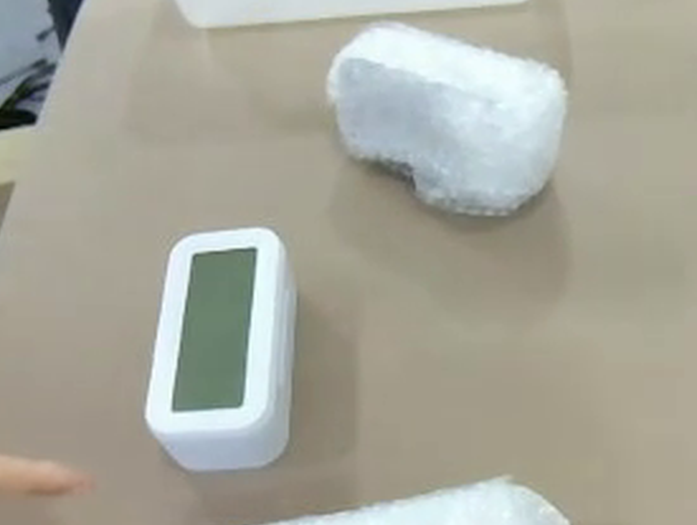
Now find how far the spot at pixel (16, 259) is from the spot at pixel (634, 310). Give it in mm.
421
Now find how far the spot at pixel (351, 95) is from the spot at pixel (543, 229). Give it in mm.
151
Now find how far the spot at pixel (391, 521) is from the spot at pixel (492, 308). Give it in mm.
190
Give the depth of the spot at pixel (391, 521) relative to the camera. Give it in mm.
390
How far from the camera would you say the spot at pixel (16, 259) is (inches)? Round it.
25
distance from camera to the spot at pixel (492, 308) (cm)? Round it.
55
